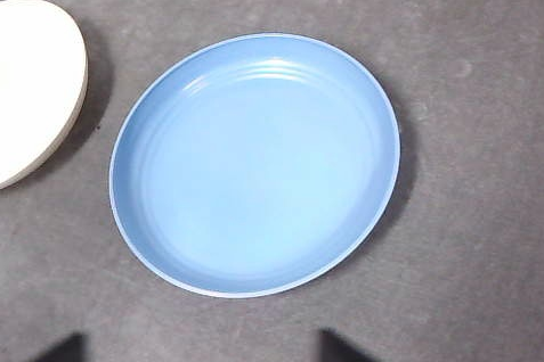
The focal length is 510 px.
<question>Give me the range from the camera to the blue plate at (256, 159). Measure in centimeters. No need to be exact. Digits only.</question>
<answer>37</answer>
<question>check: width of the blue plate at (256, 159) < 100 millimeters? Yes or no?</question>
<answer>no</answer>
